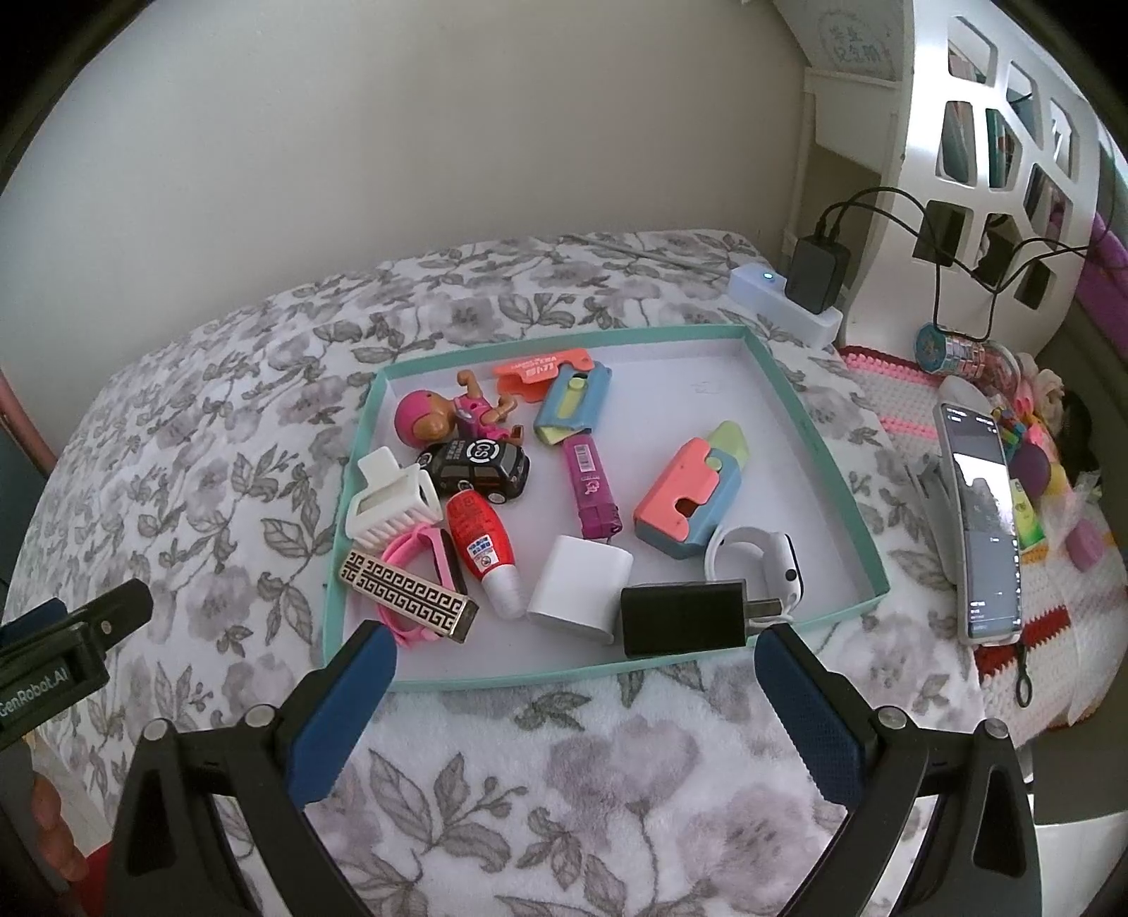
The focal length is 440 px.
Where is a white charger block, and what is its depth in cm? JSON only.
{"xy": [579, 590], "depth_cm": 19.6}
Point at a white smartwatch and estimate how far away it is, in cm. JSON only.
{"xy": [765, 558], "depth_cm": 21.4}
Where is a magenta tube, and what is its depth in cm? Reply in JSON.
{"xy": [593, 487], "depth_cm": 23.3}
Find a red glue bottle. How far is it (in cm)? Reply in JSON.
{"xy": [483, 547], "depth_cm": 21.8}
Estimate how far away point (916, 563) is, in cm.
21.5
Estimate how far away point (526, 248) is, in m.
0.47
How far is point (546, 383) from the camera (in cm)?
29.7
